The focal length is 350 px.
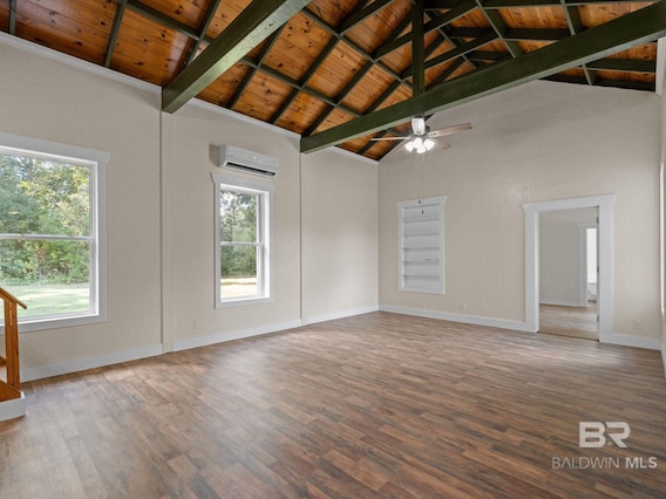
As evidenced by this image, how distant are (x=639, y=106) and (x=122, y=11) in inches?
258

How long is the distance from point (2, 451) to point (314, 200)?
523 centimetres

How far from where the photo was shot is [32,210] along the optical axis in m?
3.53

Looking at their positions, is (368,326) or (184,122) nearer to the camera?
(184,122)

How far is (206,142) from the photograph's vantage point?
4930 millimetres

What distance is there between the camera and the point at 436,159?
6.97 meters

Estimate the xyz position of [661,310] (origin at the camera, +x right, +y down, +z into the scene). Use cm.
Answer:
(417, 78, 455)

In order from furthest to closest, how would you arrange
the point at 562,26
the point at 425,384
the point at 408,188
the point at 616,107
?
the point at 408,188 > the point at 616,107 > the point at 562,26 > the point at 425,384

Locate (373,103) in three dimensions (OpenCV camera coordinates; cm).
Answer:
(72, -264, 628)

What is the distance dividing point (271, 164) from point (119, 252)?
8.49ft

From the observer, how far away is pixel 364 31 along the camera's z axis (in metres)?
4.76

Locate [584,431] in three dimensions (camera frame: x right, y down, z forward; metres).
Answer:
(1.82, 1.32, 2.57)

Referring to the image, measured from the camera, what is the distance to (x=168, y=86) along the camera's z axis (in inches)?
172

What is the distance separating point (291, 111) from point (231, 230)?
7.26ft

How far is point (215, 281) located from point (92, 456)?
296 centimetres

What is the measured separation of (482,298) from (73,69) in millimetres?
6810

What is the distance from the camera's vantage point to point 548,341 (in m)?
5.23

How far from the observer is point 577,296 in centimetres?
874

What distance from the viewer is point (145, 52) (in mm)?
3941

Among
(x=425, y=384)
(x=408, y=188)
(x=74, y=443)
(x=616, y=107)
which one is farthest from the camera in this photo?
(x=408, y=188)

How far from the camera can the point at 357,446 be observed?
91.8 inches

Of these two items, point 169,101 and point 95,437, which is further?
point 169,101
